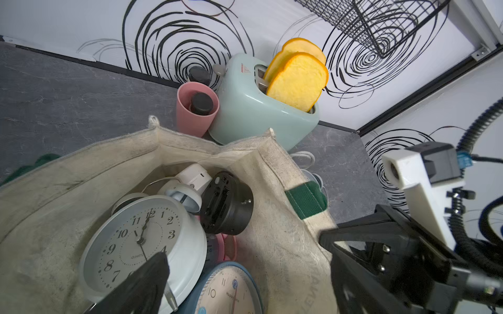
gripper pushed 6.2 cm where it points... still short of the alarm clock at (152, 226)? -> Yes
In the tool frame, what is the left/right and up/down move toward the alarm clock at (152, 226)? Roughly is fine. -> In the gripper's frame, pointing the fingers straight at the alarm clock at (152, 226) calls for a shift of 11 cm to the left and 7 cm down.
